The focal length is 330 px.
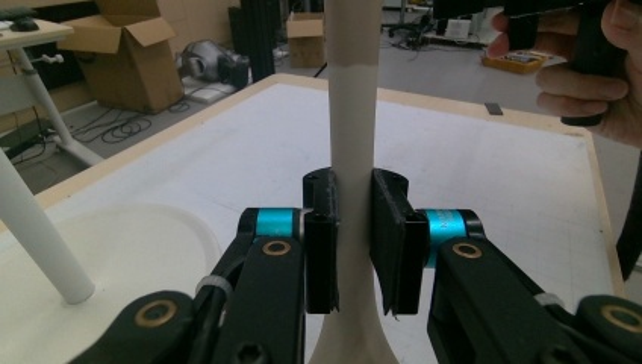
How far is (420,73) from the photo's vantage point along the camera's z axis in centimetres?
255.3

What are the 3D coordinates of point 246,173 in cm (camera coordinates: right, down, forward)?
(-8.9, -1.0, 38.8)

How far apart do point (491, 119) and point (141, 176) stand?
0.489 metres

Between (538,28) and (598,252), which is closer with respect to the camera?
(538,28)

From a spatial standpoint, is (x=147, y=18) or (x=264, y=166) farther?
(x=147, y=18)

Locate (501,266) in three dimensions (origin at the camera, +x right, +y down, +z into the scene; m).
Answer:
(0.036, 0.017, 0.065)

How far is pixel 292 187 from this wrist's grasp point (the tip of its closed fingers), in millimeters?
253

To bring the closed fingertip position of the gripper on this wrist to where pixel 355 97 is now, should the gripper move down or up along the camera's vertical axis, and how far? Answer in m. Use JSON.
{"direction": "up", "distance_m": 0.029}

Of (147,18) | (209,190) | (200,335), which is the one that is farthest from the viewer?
(147,18)

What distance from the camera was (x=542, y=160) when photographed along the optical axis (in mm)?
396

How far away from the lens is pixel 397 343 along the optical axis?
220 mm

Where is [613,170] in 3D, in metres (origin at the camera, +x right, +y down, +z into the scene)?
(1.334, -0.052, 1.486)

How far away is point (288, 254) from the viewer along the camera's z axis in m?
0.067

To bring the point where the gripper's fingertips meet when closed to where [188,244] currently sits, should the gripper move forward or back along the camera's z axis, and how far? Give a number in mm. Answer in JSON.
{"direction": "forward", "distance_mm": 171}

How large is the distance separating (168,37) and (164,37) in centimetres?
3.0

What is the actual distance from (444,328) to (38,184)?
1.931m

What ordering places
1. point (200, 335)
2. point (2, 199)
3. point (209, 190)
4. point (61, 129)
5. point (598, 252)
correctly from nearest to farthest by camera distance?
point (200, 335) < point (2, 199) < point (598, 252) < point (209, 190) < point (61, 129)

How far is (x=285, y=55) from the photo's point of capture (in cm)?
298.8

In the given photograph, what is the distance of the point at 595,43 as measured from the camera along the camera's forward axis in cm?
23.6

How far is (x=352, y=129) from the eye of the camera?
0.285 feet

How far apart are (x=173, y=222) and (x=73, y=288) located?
93 millimetres

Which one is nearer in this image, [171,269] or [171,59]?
[171,269]

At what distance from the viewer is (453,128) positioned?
1.524 ft

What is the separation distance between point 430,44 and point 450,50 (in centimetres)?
24.9

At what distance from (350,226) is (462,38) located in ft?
11.532

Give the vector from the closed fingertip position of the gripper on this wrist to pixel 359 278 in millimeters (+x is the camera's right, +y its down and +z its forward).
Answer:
(2, 21, -15)

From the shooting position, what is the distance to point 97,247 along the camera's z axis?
0.284m
